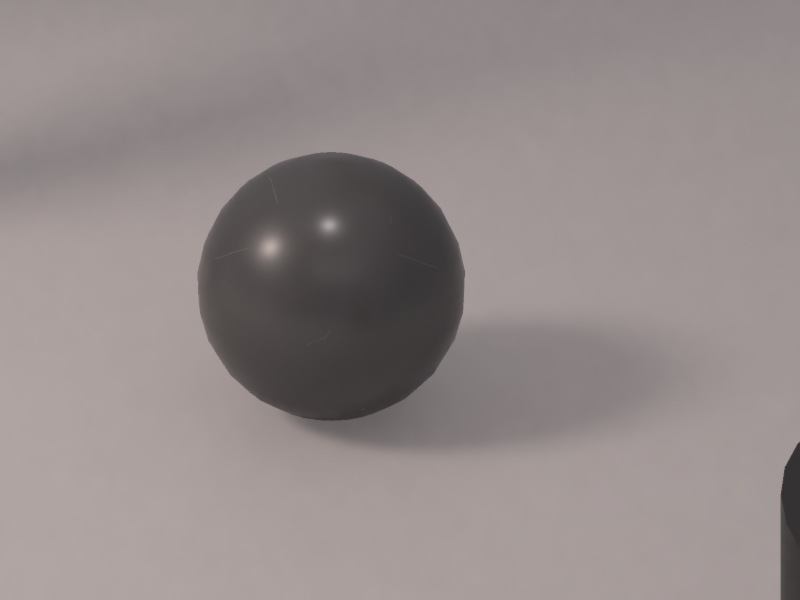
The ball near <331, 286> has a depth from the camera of 39.3 cm.
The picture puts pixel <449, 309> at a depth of 41.2 cm.
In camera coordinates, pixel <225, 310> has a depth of 40.5 cm.
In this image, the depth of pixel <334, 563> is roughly 37.4 cm.
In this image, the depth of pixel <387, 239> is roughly 39.9 cm.
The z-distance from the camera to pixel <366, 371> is 40.2 cm.
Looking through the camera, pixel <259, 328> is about 39.9 cm away.
